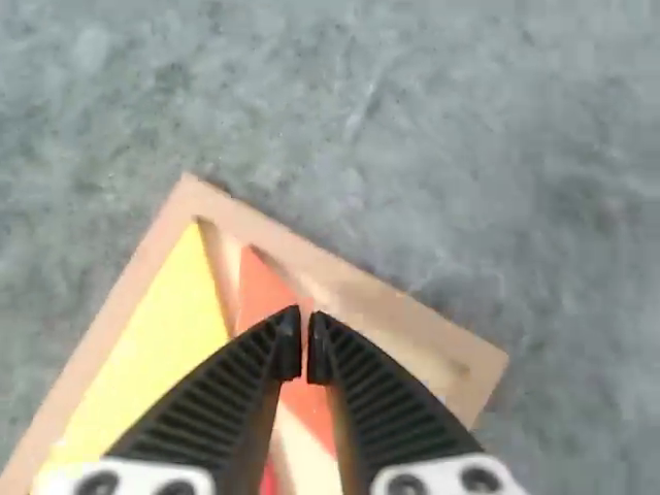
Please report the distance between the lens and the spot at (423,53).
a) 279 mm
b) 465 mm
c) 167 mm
c) 167 mm
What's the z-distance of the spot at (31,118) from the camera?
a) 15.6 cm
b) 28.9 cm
a) 15.6 cm
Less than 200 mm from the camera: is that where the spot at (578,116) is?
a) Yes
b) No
a) Yes
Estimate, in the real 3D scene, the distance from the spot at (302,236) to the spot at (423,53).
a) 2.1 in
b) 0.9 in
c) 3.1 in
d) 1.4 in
c) 3.1 in
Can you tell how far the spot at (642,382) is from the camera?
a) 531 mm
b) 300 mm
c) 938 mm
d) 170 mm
d) 170 mm
